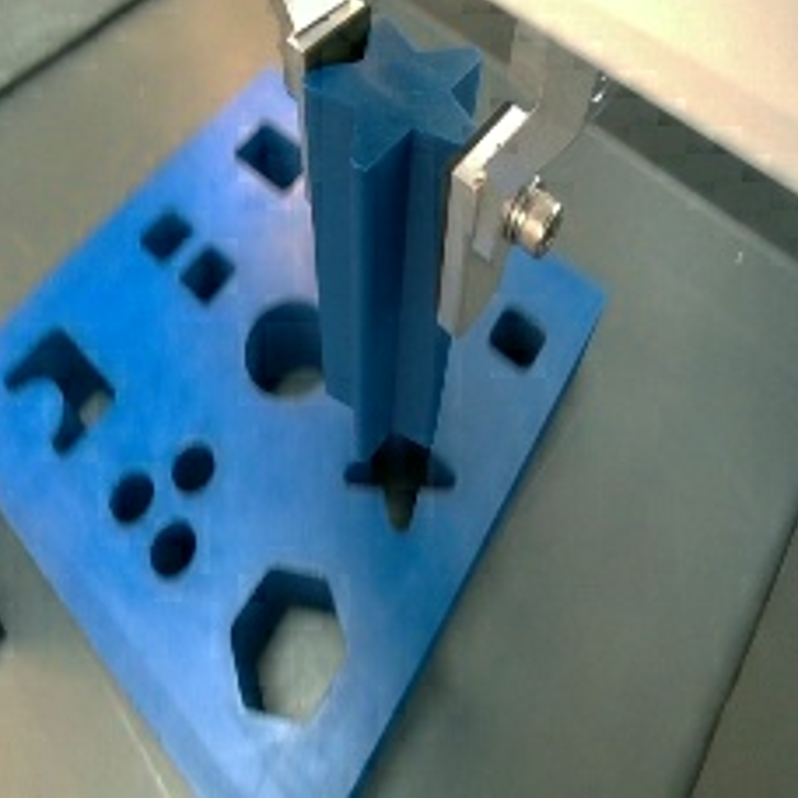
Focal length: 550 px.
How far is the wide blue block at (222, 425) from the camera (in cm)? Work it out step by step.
True size ~ 23.2 cm
Edge pixels: (30, 300), (464, 582)
Apparent size = sqrt((464 - 30)**2 + (582 - 300)**2) = 518 px
Depth = focal length * true size / apparent size = 550 * 23.2 / 518 = 24.6 cm
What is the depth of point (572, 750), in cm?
22.7
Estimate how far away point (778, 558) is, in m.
0.258
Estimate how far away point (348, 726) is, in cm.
19.0
